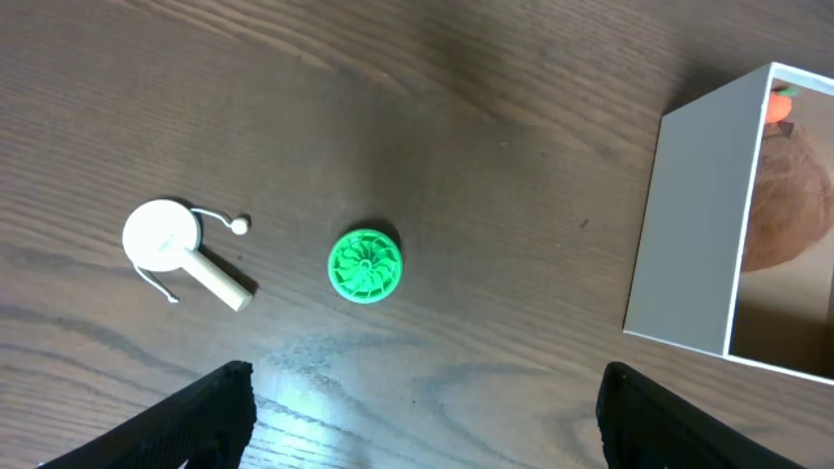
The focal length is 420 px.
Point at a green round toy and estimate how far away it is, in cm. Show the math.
Pixel: (366, 258)
Endpoints: (329, 266), (402, 266)
Size in pixels = 402 − 329 = 73 px
Actual size ≈ 5.1 cm
Distance from the camera = focal length × actual size ÷ size in pixels = 420 × 5.1 ÷ 73 = 29.3 cm
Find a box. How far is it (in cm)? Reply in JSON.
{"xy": [691, 312], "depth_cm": 27.4}
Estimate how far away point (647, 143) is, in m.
0.356
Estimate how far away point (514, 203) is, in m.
0.339
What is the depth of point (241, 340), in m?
0.307
